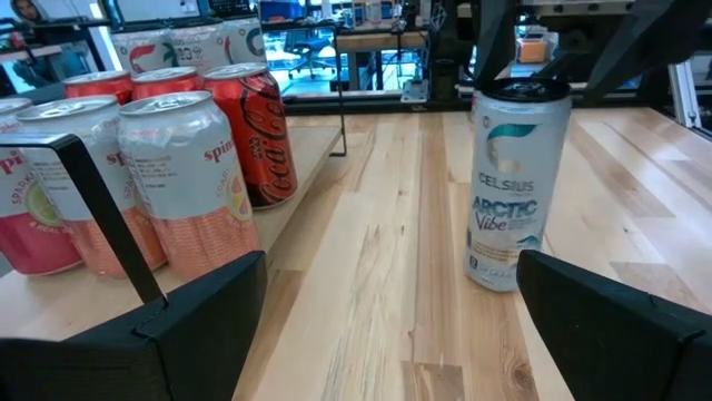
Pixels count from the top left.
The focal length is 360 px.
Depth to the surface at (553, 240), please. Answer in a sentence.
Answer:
Its depth is about 35.8 centimetres.
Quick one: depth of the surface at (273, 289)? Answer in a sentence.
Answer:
It's roughly 33.0 centimetres from the lens.
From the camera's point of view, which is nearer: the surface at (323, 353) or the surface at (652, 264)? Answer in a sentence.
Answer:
The surface at (323, 353) is closer.
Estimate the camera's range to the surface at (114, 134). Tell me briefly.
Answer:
Roughly 22.7 centimetres.
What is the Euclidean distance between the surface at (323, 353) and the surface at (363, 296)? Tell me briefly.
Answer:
Roughly 6.3 centimetres in a straight line.
